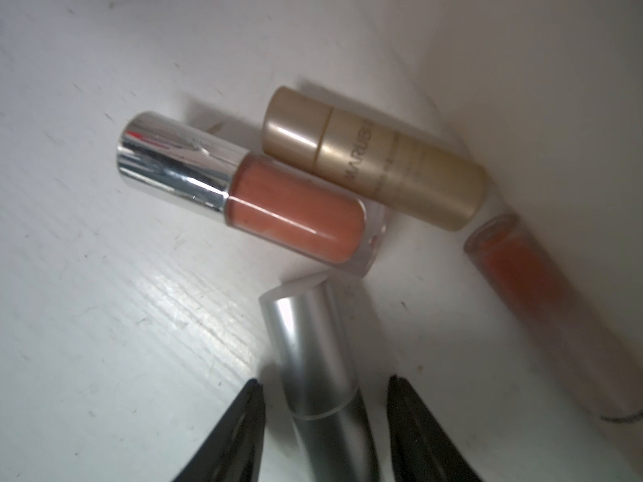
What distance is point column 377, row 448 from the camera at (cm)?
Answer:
9.7 cm
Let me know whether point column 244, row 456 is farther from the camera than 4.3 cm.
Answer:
Yes
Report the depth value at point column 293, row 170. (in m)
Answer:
0.079 m
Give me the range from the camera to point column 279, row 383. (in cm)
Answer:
9.5 cm
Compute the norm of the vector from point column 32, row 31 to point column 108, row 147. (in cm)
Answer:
4.0 cm
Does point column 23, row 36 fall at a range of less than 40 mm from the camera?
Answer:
No
